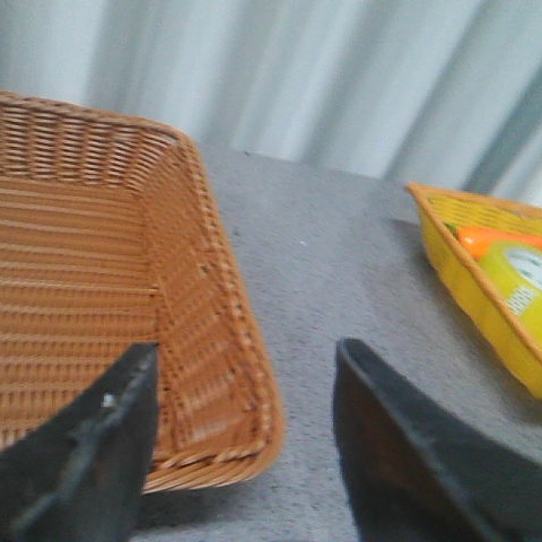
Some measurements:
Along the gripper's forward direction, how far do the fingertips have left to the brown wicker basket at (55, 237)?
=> The brown wicker basket at (55, 237): 279 mm.
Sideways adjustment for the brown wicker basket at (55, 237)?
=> Probably 131 mm left.
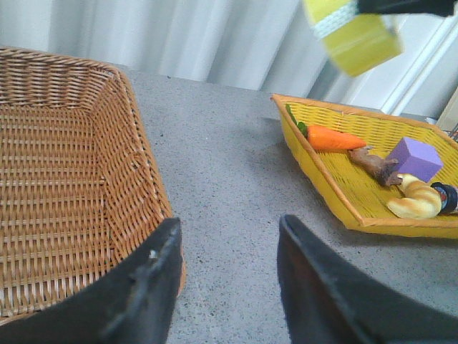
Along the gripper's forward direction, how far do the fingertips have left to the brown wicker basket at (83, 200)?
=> The brown wicker basket at (83, 200): 209 mm.
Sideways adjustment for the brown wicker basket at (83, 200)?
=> Probably 137 mm left.
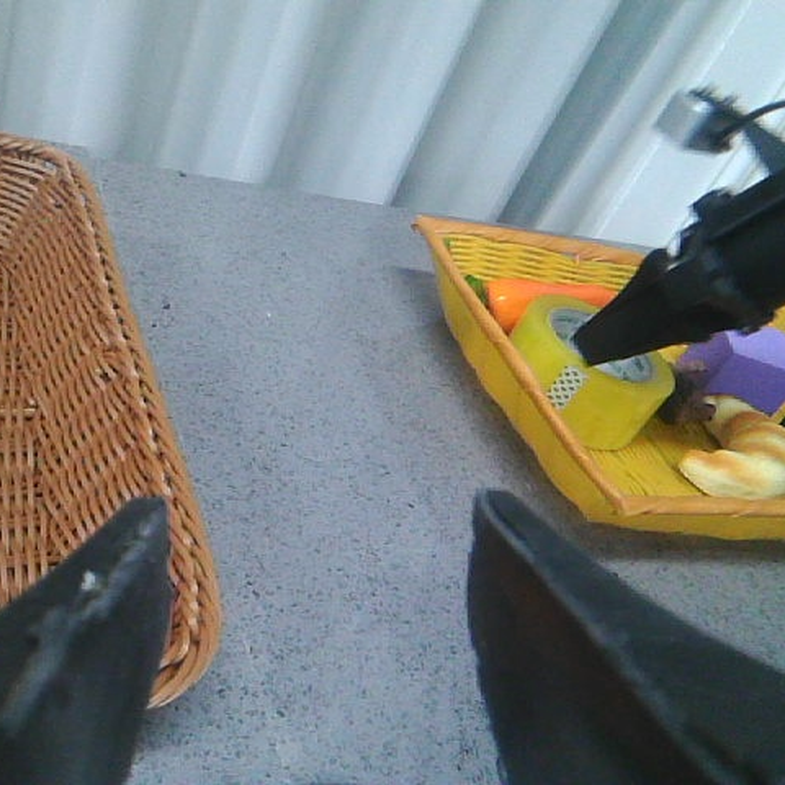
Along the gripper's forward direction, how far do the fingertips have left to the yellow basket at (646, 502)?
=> The yellow basket at (646, 502): 259 mm.
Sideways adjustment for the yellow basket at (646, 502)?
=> Probably 170 mm right.
